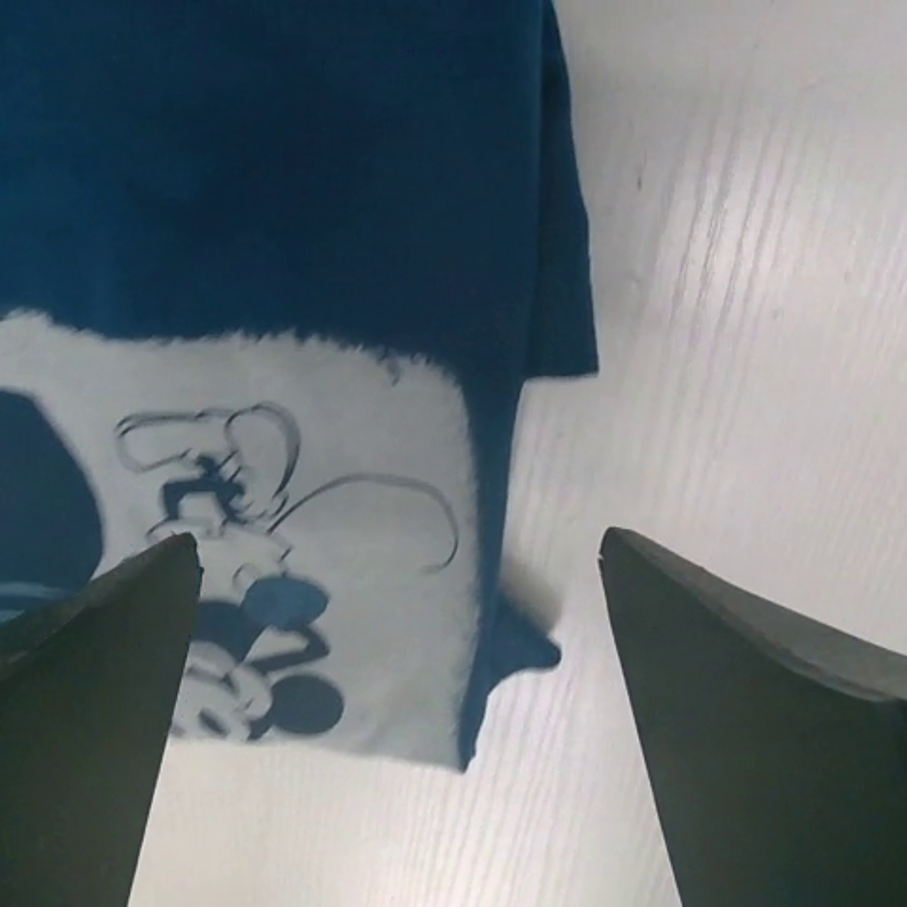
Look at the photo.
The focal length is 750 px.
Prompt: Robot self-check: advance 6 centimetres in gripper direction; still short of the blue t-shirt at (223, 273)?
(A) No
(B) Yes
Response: (B) Yes

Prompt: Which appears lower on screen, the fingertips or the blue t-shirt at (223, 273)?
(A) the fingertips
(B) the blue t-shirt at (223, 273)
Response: (A) the fingertips

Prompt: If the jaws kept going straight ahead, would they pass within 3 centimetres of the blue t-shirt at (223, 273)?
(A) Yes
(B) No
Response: (B) No

